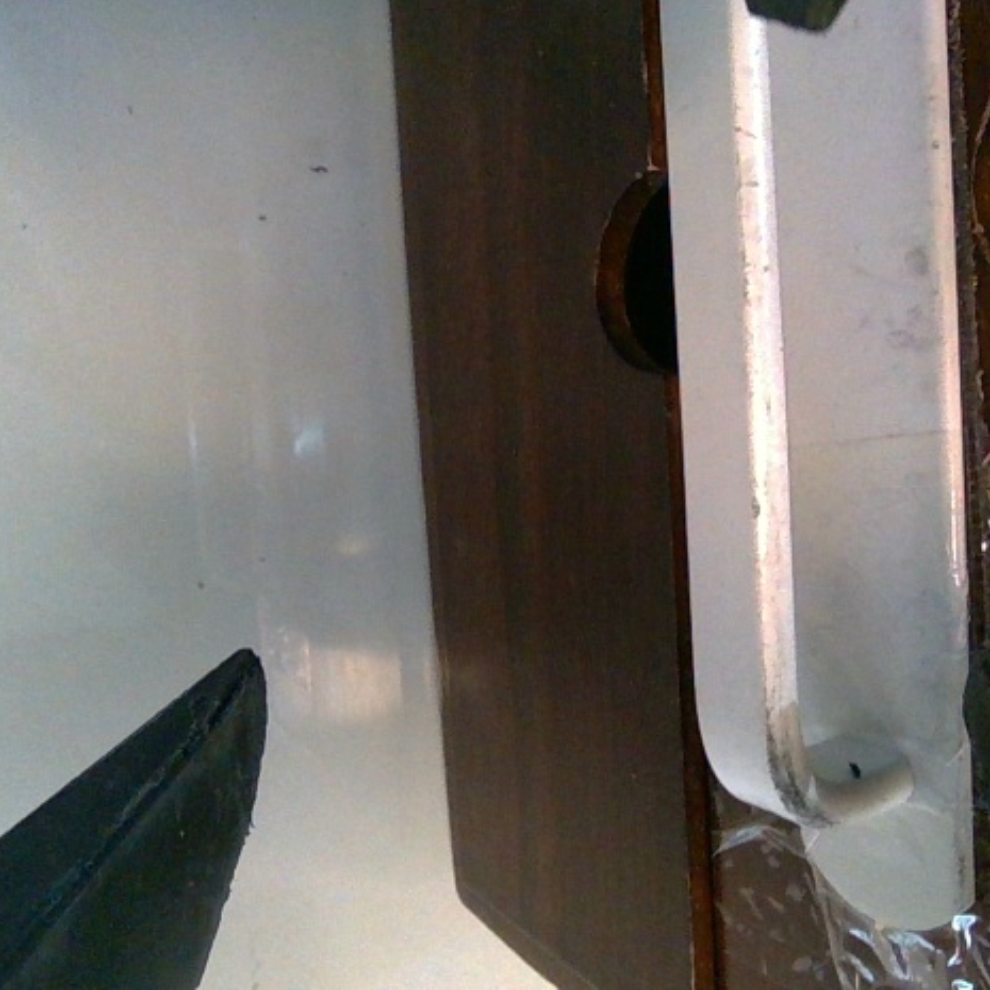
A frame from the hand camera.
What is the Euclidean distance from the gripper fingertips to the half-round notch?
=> The distance separating the half-round notch from the fingertips is 9 cm.
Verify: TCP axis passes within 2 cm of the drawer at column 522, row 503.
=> nope
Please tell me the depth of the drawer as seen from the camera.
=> Seen from the camera, the drawer lies at a depth of 21 cm.
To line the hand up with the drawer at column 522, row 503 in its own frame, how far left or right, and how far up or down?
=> The alignment correction needed for the drawer at column 522, row 503 in the gripper's own frame is 1 cm to the left and 4 cm down.
